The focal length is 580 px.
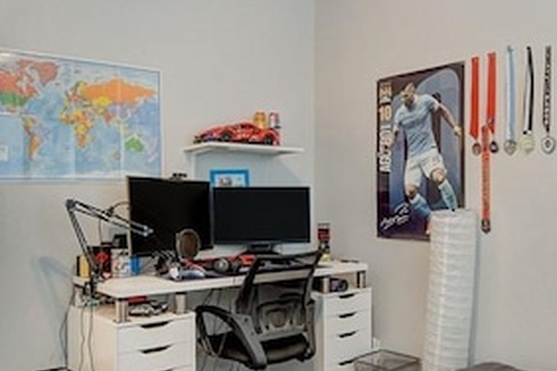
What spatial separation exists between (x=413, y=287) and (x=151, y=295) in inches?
56.3

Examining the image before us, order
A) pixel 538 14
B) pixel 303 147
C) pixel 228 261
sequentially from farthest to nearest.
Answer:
pixel 303 147 > pixel 228 261 > pixel 538 14

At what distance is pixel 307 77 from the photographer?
382 centimetres

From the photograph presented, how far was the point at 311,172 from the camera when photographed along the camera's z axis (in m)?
3.82

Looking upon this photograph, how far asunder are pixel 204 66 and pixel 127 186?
92 cm

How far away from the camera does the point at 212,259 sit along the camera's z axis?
10.5 feet

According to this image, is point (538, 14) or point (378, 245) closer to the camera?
point (538, 14)

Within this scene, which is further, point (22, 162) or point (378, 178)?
point (378, 178)

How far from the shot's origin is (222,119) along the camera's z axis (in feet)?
11.3

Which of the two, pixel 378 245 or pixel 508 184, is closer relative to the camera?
pixel 508 184

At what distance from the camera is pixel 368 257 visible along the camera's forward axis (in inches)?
134

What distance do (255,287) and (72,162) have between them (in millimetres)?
1100

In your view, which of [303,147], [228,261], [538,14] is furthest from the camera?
[303,147]

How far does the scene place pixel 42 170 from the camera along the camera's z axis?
2861mm

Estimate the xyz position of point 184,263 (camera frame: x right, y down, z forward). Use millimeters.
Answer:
(-471, 400, 2997)

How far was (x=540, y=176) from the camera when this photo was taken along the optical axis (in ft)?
8.30

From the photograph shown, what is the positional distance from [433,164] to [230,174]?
1194 millimetres

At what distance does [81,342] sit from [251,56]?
1.89 meters

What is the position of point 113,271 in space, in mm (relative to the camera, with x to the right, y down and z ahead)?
(-794, 420, 2877)

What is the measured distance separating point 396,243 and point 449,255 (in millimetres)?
540

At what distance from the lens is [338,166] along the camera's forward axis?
3.64m

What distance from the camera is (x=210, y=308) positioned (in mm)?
2722

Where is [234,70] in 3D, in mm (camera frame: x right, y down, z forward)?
(-256, -696, 3502)
